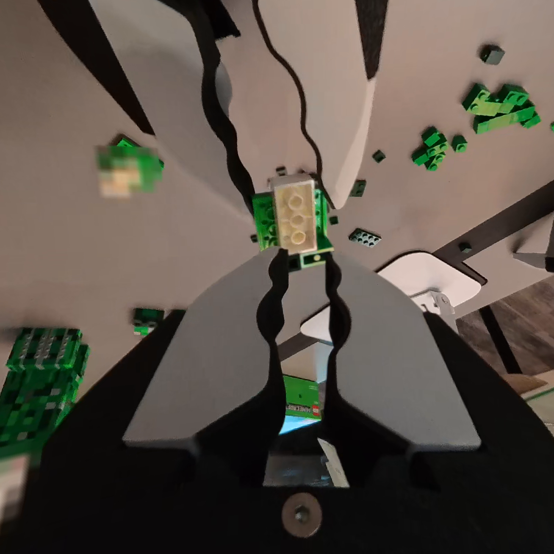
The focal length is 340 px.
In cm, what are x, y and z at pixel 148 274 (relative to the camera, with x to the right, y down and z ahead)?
(-13.8, -0.2, 38.4)

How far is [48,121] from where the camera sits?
0.797 ft

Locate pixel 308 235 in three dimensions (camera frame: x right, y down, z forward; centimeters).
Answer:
(1.4, -1.8, 14.7)

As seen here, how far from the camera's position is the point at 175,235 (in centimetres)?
33.8

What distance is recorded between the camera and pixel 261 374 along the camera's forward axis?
3.00 inches

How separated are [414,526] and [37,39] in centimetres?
27.6

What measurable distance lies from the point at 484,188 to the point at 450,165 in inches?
2.06

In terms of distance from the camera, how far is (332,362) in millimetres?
78

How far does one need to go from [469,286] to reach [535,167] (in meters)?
0.185

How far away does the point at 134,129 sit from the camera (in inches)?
9.82

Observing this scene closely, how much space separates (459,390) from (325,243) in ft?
0.308

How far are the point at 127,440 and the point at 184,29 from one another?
10.9 centimetres

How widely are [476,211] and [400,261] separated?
0.306 ft

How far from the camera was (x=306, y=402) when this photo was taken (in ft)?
2.183

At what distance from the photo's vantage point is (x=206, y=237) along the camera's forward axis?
34.2cm

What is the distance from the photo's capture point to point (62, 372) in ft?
1.478

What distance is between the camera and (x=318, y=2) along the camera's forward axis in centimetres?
9.4

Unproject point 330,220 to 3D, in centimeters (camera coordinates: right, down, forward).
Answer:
(5.3, -5.4, 32.8)
